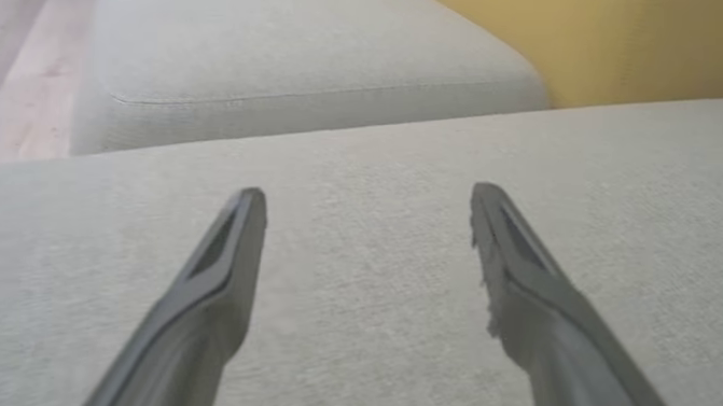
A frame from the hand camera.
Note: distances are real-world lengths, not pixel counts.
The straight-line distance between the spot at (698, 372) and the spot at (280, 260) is 187 millimetres.
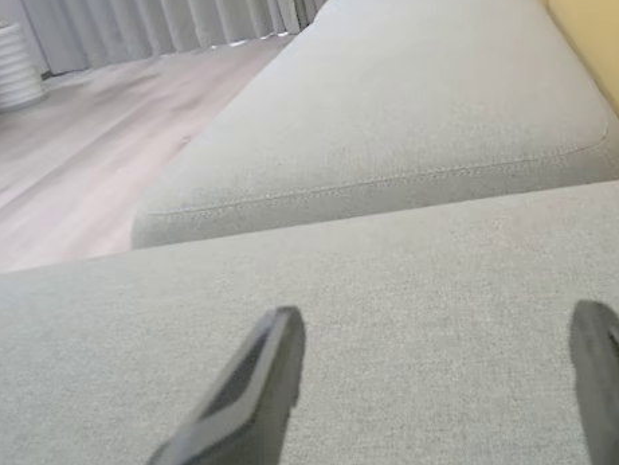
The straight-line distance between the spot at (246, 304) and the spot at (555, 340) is 187 millimetres.
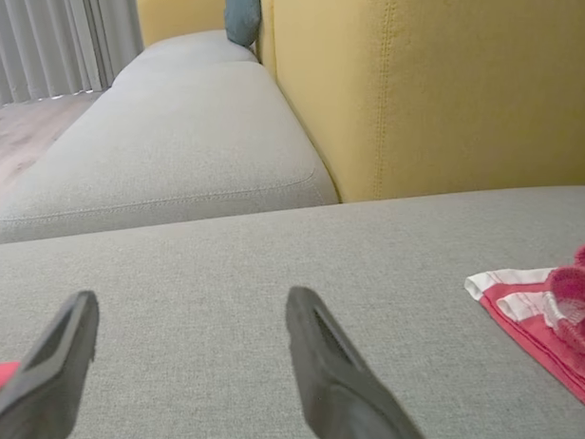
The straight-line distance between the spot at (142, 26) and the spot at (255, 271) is 2741 millimetres.
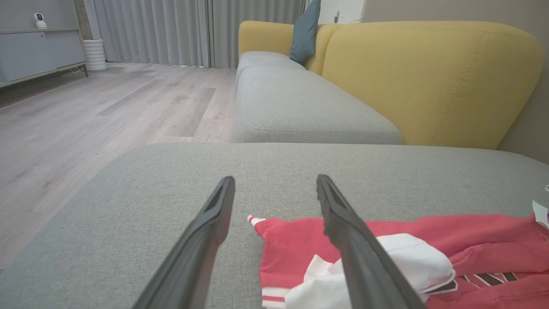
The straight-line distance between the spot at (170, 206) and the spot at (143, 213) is 33 millimetres.
